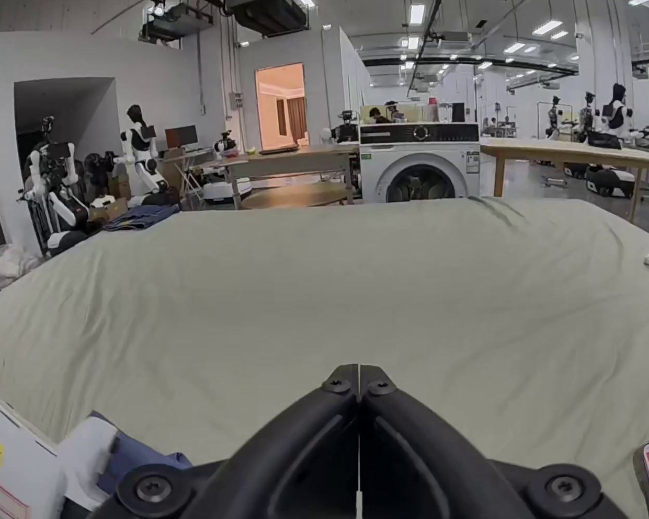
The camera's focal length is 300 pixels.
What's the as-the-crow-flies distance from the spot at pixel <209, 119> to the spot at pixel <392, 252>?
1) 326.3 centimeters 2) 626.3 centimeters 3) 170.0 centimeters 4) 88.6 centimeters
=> 2
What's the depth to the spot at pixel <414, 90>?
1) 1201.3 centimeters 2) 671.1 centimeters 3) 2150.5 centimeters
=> 2
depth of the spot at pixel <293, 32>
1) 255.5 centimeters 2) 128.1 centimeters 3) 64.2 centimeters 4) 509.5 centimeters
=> 4
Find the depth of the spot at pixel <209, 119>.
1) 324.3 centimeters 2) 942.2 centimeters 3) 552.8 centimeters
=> 3
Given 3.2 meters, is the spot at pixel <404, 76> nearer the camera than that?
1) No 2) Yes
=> 1
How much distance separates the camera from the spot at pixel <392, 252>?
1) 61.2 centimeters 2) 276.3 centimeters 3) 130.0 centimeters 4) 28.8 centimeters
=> 1
